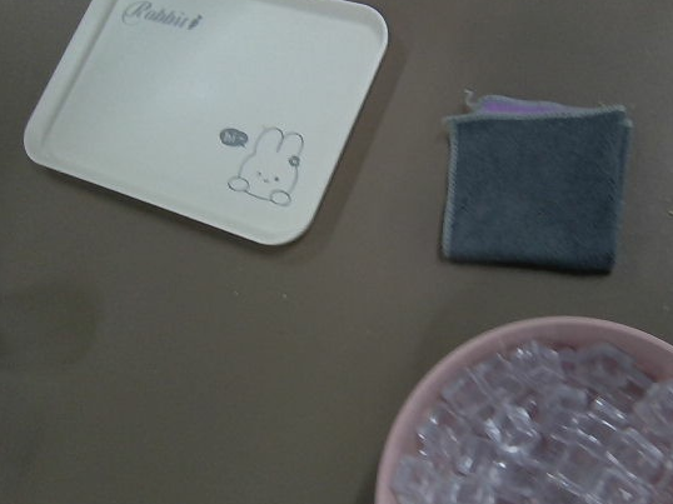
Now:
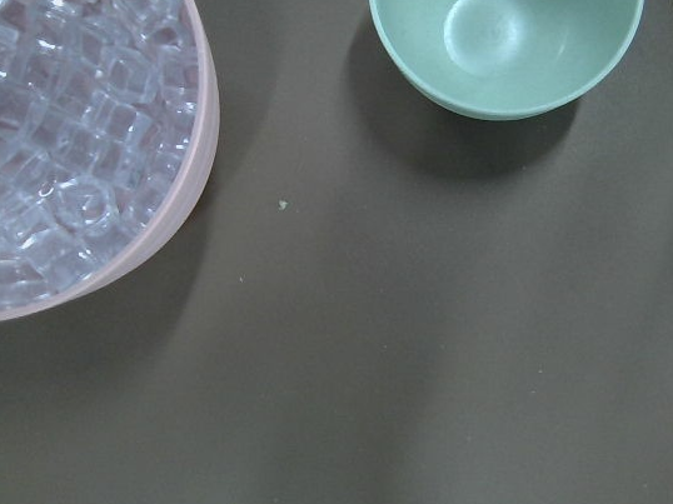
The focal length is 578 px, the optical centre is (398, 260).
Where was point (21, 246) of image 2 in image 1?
out of view
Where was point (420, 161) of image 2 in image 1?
out of view
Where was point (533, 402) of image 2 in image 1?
out of view
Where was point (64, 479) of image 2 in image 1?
out of view
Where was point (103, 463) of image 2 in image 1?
out of view
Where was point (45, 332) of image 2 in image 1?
out of view
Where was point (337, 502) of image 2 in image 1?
out of view
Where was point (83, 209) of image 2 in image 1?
out of view
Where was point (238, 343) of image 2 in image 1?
out of view
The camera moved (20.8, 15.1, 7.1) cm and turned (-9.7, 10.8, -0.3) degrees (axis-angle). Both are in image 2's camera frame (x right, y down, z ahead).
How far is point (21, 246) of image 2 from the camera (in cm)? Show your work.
Same point in image 1: out of view, so can't triangulate
Estimated depth ≈ 26.8 cm
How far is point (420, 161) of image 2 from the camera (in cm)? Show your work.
Same point in image 1: out of view, so can't triangulate
Estimated depth ≈ 33.4 cm
